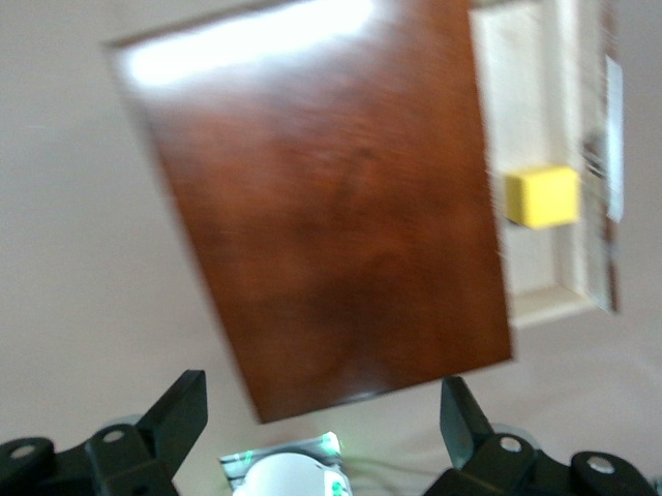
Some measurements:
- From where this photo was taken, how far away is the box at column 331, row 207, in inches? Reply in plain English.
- Measured from the camera, the box at column 331, row 207 is 13 inches away.
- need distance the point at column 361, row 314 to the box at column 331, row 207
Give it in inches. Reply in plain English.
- The straight-line distance between the point at column 361, row 314 and the box at column 331, row 207 is 4 inches.
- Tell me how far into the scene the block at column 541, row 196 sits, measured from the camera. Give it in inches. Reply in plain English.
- The estimated depth of the block at column 541, row 196 from the camera is 15 inches.
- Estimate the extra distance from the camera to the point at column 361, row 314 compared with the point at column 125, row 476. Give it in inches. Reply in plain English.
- The depth of the point at column 361, row 314 minus the depth of the point at column 125, row 476 comes out to 10 inches.
